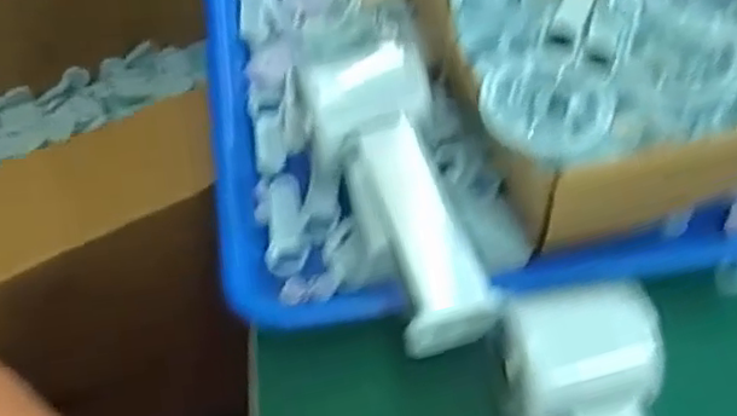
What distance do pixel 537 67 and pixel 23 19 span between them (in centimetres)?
66.2

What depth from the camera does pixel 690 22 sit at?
0.37 meters

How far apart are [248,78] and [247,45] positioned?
0.02 m

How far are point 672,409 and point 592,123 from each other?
6.10 inches

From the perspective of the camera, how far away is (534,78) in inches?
13.81

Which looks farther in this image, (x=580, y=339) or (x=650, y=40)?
(x=650, y=40)

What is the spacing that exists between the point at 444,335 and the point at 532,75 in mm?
124

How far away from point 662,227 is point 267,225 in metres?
0.20

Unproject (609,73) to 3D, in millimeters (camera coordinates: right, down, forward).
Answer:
(111, -62, 355)

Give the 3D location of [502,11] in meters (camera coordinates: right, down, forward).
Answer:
(0.067, -0.098, 0.386)

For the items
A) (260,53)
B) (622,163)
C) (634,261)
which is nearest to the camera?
(622,163)

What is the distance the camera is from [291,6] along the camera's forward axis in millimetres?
460

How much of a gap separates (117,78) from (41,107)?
89mm

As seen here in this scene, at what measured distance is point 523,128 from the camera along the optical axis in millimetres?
335

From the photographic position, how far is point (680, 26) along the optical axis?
1.222 ft

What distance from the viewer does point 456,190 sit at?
0.39 meters

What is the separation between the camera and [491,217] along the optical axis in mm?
388

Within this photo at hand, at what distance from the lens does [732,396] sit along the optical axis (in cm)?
38.0

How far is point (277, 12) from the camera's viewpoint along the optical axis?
1.495ft

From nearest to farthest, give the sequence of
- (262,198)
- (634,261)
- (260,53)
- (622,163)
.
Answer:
(622,163) → (634,261) → (262,198) → (260,53)

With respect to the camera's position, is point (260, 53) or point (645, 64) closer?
point (645, 64)

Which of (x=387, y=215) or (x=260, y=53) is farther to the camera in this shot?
(x=260, y=53)

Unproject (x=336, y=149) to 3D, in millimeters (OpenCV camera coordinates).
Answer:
(-15, -28, 372)
